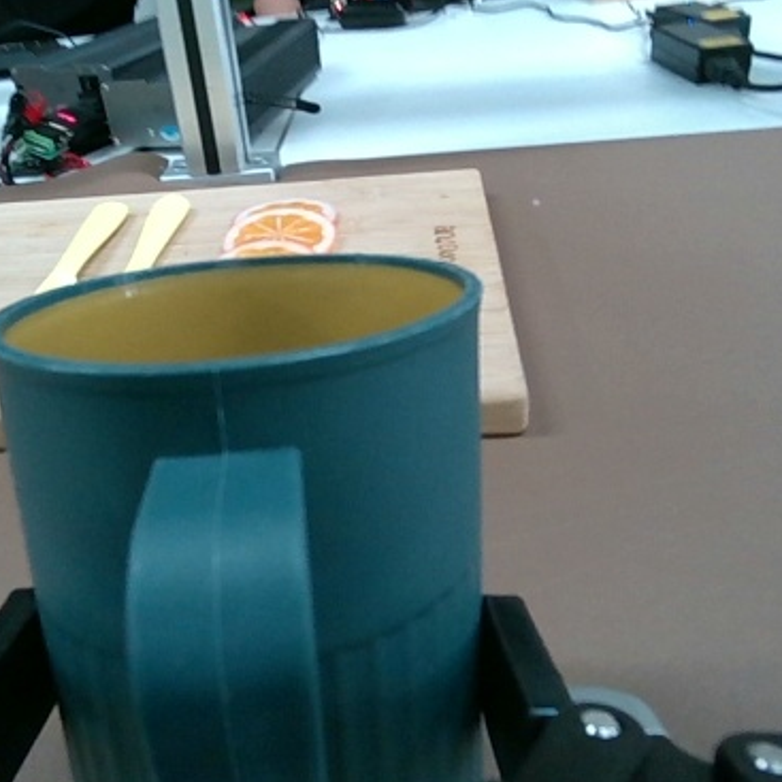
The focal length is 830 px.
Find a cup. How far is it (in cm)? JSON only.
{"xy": [243, 435], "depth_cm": 10.2}
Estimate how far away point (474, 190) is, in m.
0.463
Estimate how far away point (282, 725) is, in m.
0.091
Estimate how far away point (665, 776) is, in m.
0.104
